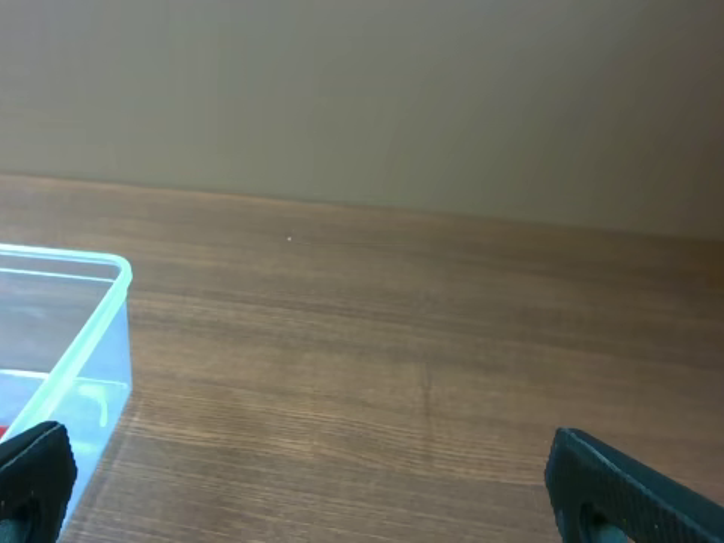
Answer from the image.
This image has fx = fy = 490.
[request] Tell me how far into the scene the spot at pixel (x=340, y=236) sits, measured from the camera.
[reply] Estimated at 554 millimeters.
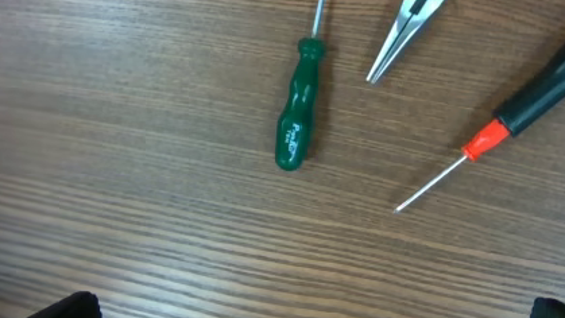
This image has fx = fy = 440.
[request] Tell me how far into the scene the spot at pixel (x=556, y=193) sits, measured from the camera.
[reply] Estimated at 223 millimeters.
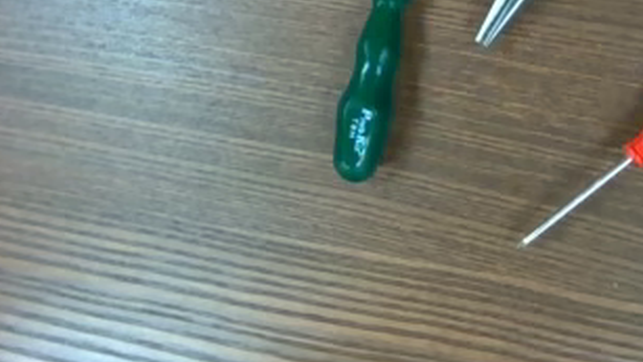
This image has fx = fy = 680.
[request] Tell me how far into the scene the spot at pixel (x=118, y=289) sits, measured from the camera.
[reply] Estimated at 298 millimeters.
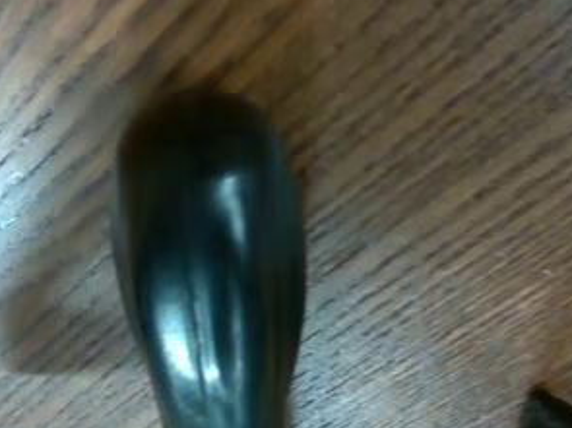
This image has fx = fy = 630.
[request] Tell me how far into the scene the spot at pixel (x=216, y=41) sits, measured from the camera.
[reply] Estimated at 77 millimeters.
